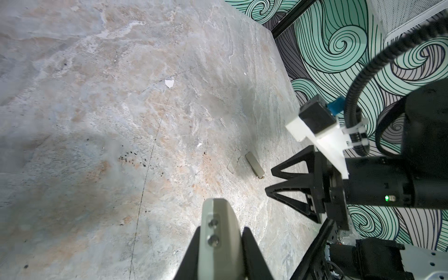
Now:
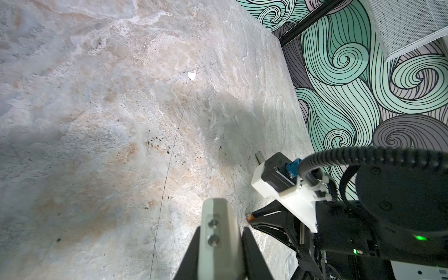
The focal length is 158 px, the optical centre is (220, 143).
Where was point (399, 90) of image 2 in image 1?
[402, 71]
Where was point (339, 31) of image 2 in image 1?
[333, 15]
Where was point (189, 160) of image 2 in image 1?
[169, 171]
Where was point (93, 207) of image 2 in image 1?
[62, 230]
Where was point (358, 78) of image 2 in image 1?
[357, 62]
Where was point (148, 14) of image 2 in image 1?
[118, 26]
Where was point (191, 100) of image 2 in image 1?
[170, 108]
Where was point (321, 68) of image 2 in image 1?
[317, 56]
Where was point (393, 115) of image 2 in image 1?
[398, 98]
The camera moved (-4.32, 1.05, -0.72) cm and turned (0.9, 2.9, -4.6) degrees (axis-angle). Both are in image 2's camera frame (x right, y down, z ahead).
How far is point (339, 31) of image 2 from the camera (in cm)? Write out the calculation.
Match in image 1: (333, 15)
Lens distortion: small, but non-square pixels can throw off triangulation
Estimated depth ≈ 62.3 cm
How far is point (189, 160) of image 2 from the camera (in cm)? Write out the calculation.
Match in image 1: (169, 171)
Lens distortion: small
Without the rotation = (169, 171) rotated by (-0.9, -2.9, 4.6) degrees = (158, 170)
Shift in x = 158 − 189 = -31 px
Pixels from centre = 158 − 220 = -62 px
Depth = (focal length × move right − pixels from centre × move ahead) ÷ shift = (158 × (-4.32) − (-62) × (-0.72)) ÷ (-31) = (-682.56 − 44.64) ÷ (-31) = -727.2 ÷ (-31) = 23.5 cm
